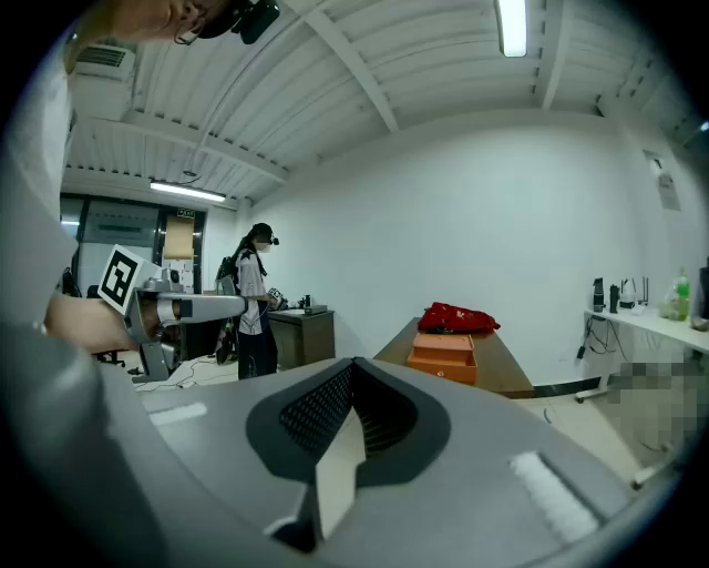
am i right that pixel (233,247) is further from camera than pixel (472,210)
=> Yep
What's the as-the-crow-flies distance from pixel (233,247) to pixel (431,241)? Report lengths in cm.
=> 360
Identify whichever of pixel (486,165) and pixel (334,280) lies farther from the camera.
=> pixel (334,280)
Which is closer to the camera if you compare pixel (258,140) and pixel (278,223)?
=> pixel (258,140)
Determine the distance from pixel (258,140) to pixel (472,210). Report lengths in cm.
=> 245
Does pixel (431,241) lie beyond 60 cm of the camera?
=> Yep
